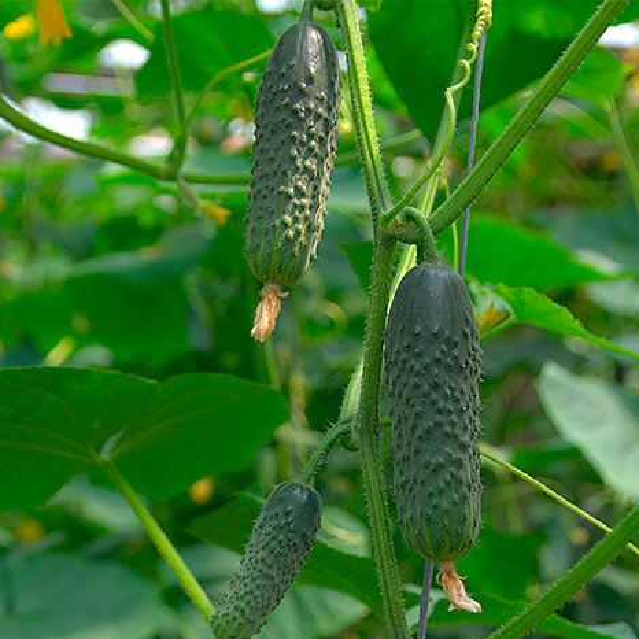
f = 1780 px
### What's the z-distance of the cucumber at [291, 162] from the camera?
approximately 21.4 inches

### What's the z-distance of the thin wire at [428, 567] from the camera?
approximately 23.7 inches

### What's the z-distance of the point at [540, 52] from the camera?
approximately 32.1 inches

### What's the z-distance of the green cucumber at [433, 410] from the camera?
approximately 20.4 inches

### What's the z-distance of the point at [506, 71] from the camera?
approximately 32.6 inches

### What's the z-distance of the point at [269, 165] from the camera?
approximately 21.4 inches

